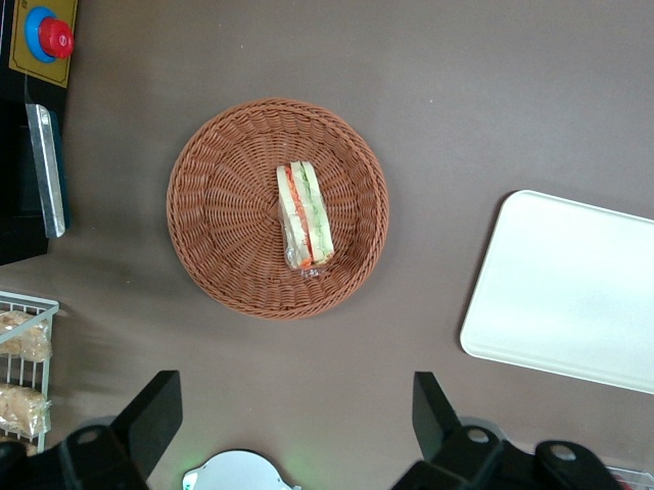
Ignoring left-right and up-down, how far ahead of the fingers along the tool axis is the basket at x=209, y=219?
A) 841 mm
B) 1699 mm
C) 417 mm
D) 206 mm
Answer: C) 417 mm
Side offset from my fingertips to the basket?
A) 158 mm left
B) 158 mm right
Answer: A) 158 mm left
tell me up or down in the wrist image to point at the basket
A) up
B) down
Answer: A) up
